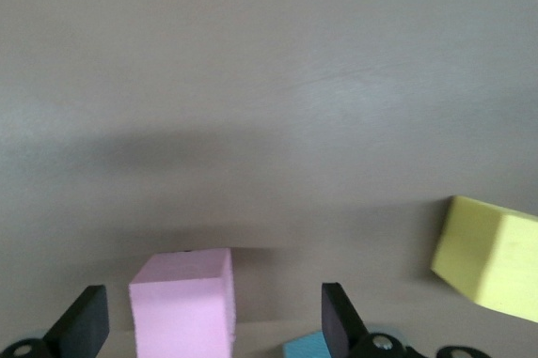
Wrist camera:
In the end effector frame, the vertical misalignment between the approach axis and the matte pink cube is 1.3 inches down.
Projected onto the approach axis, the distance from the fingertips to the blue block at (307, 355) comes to 3.8 inches.
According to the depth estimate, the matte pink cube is 9.0 inches from the camera.
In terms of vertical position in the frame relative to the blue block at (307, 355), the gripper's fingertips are further up.
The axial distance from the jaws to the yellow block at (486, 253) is 2.6 inches.
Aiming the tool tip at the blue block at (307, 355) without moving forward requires 2.5 inches right and 4.1 inches down.
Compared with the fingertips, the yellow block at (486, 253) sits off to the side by 6.8 inches right.
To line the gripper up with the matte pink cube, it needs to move 1.0 inches left.
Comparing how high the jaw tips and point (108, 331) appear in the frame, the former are higher.
